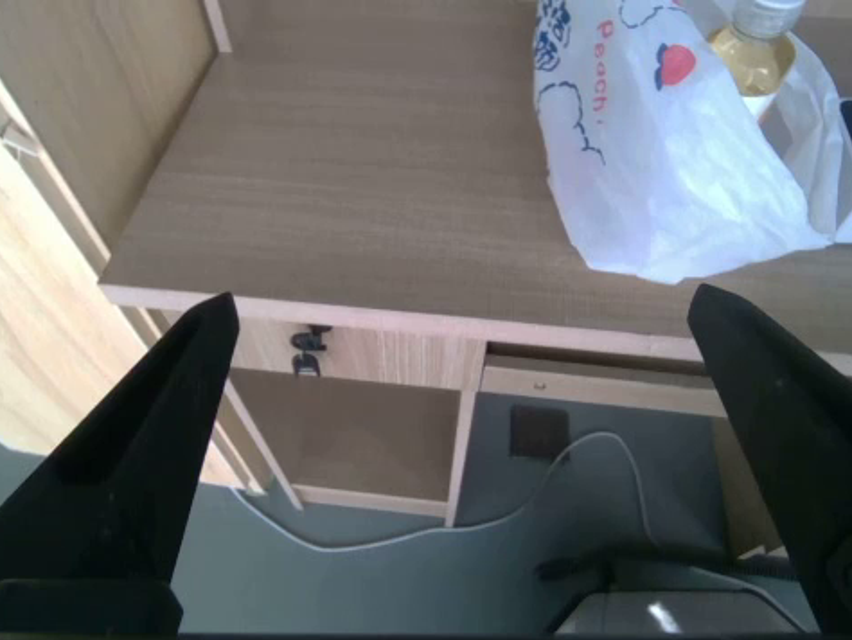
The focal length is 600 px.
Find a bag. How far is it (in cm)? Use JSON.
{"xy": [683, 198], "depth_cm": 39.4}
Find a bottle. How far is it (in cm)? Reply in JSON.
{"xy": [752, 44], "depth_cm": 39.5}
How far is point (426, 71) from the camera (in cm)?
63.9
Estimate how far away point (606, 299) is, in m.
0.468
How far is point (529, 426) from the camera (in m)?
1.178
